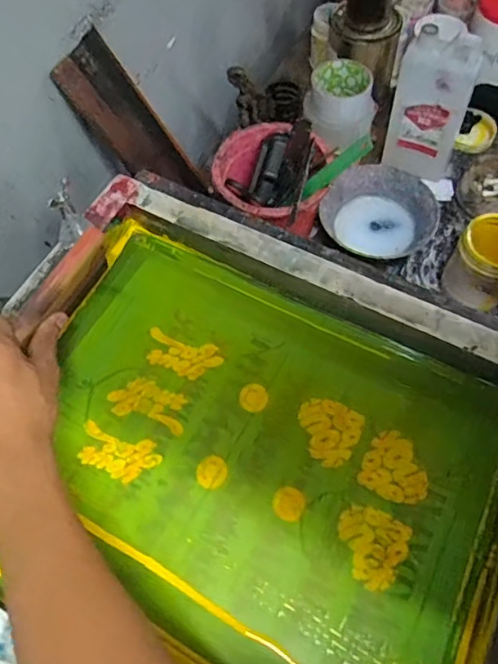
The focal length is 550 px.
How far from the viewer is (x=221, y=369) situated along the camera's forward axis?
1.753ft

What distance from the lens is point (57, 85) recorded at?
60.7 centimetres

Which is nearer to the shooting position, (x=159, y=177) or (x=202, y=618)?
(x=202, y=618)

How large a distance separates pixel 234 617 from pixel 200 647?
3.2 centimetres

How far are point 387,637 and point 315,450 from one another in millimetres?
148

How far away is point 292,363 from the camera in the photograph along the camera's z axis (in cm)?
53.5

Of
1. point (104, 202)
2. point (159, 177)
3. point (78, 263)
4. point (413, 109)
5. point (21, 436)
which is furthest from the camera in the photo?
point (413, 109)

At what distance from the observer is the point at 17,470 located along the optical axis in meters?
0.388

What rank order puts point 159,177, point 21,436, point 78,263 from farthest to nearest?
point 159,177 > point 78,263 > point 21,436

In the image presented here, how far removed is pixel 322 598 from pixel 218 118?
87.1cm

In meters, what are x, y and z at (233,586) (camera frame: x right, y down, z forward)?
(-0.012, 0.200, 0.451)

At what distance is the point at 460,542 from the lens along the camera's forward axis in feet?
1.495

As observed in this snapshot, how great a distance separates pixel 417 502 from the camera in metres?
0.473

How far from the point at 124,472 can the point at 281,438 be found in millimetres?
141

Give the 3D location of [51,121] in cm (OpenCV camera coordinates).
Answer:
(-23.9, -25.5, 64.7)

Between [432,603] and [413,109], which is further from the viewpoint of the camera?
[413,109]

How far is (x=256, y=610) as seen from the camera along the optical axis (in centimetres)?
44.5

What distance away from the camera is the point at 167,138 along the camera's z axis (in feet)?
2.371

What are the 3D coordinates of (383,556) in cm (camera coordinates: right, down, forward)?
(10.9, 18.1, 45.7)

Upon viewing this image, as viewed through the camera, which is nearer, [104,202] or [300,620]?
[300,620]

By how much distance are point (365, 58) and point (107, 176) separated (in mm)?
431

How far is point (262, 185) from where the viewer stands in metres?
0.684

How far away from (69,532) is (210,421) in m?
0.174
